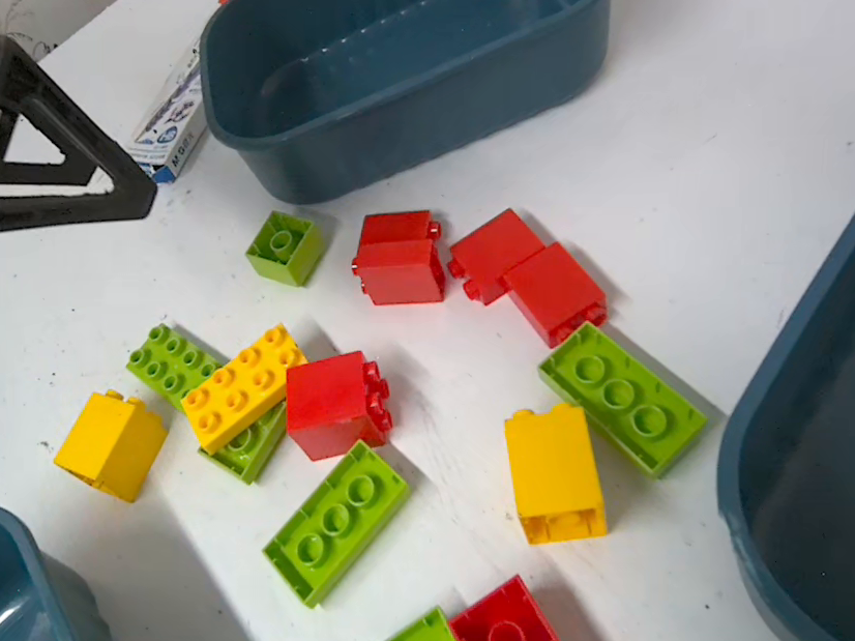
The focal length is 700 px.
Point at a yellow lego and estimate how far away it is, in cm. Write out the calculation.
Pixel: (113, 442)
Opposite edges: (77, 422), (152, 463)
Size in the image = sqrt((152 - 77)**2 + (463 - 422)**2) = 85 px
True size ~ 4.3 cm
Depth = focal length * true size / size in the image = 700 * 4.3 / 85 = 35.4 cm
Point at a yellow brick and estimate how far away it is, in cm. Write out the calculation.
Pixel: (244, 390)
Opposite edges: (194, 429), (297, 349)
Size in the image = sqrt((297 - 194)**2 + (429 - 349)**2) = 130 px
True size ~ 6.2 cm
Depth = focal length * true size / size in the image = 700 * 6.2 / 130 = 33.4 cm
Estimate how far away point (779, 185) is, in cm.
33.4
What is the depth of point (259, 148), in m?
0.38
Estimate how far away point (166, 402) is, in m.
0.39
